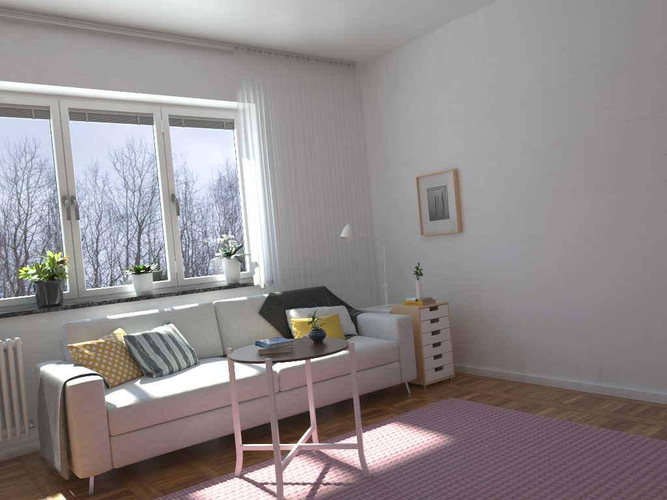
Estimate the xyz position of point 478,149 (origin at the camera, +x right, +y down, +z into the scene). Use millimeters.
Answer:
(1154, -882, 4600)

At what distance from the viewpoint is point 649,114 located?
356 centimetres

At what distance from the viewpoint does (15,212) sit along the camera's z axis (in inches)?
159

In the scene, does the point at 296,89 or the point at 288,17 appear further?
the point at 296,89

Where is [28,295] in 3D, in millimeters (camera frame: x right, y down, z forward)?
(-2132, 250, 4035)

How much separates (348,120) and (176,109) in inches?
62.4

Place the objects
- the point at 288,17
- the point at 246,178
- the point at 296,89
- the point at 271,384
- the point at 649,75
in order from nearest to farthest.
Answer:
the point at 271,384 → the point at 649,75 → the point at 288,17 → the point at 246,178 → the point at 296,89

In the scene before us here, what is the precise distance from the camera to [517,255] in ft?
14.4

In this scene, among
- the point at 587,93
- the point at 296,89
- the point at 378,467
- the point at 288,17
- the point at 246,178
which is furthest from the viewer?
the point at 296,89

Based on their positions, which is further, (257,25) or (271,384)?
(257,25)

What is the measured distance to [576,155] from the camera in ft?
13.0

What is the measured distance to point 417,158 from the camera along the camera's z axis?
5.13m

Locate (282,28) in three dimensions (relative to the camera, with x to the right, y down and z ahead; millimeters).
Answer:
(-400, -1813, 4516)

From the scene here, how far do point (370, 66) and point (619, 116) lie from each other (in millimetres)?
2511

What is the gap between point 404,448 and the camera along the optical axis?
3224 millimetres

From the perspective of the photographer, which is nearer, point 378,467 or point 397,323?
point 378,467

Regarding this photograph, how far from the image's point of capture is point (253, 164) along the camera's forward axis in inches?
190

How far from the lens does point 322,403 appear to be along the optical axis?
151 inches

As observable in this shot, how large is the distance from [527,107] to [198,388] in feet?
9.88

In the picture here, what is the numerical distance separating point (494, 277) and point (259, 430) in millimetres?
2160

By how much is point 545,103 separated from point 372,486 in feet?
9.49

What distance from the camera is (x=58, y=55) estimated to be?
13.1 ft

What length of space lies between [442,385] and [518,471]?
1.80 meters
